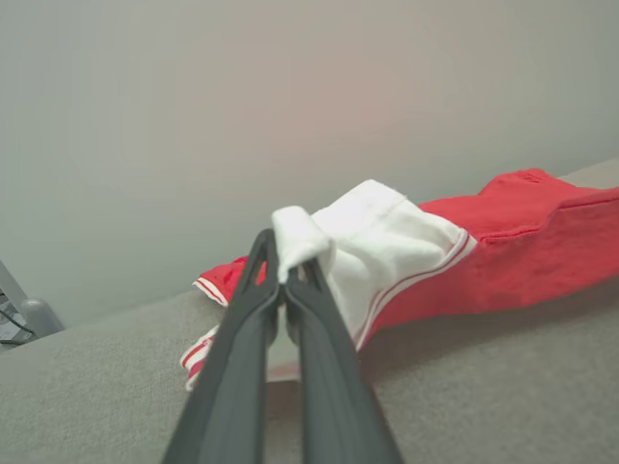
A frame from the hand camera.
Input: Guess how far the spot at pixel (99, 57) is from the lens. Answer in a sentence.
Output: The distance from the camera to the spot at pixel (99, 57) is 12.6 inches.
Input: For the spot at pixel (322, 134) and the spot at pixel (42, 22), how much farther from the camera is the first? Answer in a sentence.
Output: From the viewpoint, the spot at pixel (322, 134) is farther than the spot at pixel (42, 22) by approximately 6.4 inches.
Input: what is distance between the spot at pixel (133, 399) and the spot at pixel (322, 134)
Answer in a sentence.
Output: The Euclidean distance from the spot at pixel (133, 399) to the spot at pixel (322, 134) measures 13.9 inches.
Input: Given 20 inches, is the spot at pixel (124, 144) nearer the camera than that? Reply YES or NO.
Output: YES.
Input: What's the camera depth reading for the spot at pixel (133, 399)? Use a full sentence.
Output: The camera's distance to the spot at pixel (133, 399) comes out to 9.3 inches.
